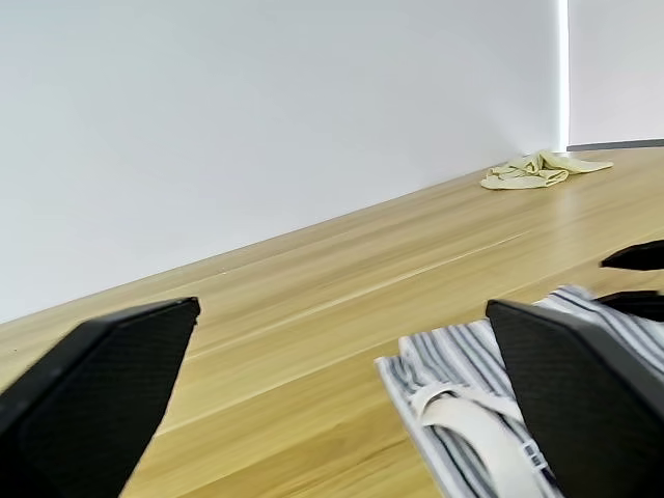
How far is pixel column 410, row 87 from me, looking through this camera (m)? 0.718 meters
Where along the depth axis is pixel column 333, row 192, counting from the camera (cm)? 74.9 centimeters
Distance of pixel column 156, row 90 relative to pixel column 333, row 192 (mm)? 398 millimeters
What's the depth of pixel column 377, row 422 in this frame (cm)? 23.0 centimeters
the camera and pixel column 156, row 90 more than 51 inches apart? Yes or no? no
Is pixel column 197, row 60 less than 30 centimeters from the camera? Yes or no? no
